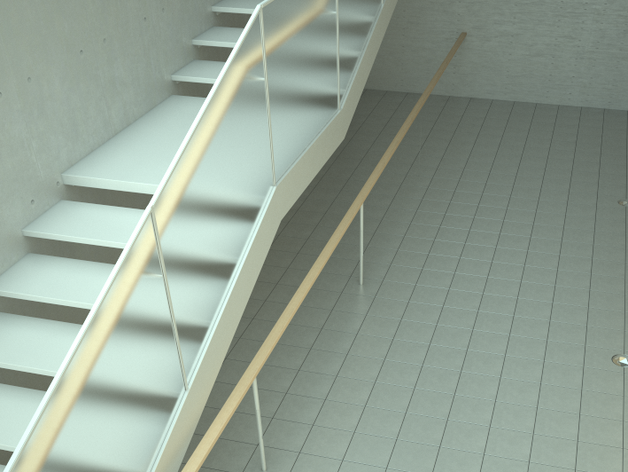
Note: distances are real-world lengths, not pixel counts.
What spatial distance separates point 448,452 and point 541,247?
11.2ft

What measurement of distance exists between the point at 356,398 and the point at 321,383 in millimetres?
348

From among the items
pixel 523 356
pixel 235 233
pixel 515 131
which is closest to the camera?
pixel 235 233

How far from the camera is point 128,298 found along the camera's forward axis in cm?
349

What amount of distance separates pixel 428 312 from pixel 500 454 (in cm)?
197

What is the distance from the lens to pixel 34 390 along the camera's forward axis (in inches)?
175

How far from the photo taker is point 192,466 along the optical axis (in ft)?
12.9

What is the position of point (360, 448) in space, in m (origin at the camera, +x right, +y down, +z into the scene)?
(0.32, 1.48, 5.27)

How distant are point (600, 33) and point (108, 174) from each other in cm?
821

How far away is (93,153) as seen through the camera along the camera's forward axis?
6.00 meters

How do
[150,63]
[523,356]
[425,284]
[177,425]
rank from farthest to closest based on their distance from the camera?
[425,284]
[150,63]
[523,356]
[177,425]

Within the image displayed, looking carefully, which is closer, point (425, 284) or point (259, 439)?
point (259, 439)

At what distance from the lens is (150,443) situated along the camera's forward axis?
12.2 feet

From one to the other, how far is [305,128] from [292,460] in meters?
2.32

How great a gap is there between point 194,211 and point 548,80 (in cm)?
898

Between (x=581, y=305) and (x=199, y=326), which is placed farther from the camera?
(x=581, y=305)

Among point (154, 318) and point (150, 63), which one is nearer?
point (154, 318)

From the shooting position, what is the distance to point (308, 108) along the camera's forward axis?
576 cm

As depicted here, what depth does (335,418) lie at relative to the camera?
5588 millimetres

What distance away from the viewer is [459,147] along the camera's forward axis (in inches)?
414

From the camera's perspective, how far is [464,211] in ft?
28.8

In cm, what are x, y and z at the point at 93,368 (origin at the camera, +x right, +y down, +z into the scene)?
(-94, 55, 323)

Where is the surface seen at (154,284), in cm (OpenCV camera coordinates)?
(-76, 23, 372)
